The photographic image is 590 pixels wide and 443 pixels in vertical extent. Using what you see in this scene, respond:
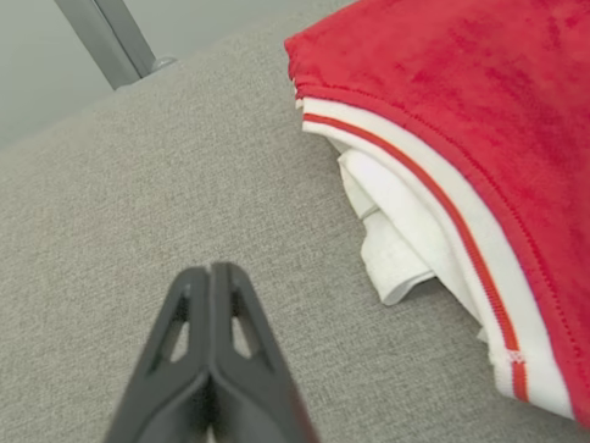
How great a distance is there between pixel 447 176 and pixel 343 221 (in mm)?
57

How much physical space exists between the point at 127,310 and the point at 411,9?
0.163 meters

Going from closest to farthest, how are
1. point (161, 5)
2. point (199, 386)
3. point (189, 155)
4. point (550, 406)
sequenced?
1. point (199, 386)
2. point (550, 406)
3. point (189, 155)
4. point (161, 5)

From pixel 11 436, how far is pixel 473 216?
189 mm

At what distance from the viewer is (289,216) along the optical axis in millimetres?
258

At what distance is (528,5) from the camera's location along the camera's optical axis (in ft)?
0.650

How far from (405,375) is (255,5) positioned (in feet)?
1.992

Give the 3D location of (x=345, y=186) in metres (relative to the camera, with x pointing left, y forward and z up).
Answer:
(-0.019, 0.242, 0.014)

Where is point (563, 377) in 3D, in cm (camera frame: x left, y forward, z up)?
(-6.4, 15.8, -3.8)

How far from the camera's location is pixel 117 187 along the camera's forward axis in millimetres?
318

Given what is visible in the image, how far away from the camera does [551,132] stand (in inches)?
7.18

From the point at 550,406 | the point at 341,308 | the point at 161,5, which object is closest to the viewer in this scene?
the point at 550,406

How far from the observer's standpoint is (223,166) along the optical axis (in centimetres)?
29.8

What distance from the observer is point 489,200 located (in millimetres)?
186

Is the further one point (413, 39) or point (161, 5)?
point (161, 5)

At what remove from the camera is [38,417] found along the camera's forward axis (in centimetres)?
22.6

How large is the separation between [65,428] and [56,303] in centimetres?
6.8

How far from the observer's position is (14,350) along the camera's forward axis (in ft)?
0.839

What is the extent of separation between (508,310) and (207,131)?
20.0 cm

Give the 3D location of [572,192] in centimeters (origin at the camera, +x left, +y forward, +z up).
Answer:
(-7.2, 17.4, 0.8)

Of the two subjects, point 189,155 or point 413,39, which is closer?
point 413,39

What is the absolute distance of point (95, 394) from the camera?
225mm

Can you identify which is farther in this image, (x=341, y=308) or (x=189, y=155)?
(x=189, y=155)
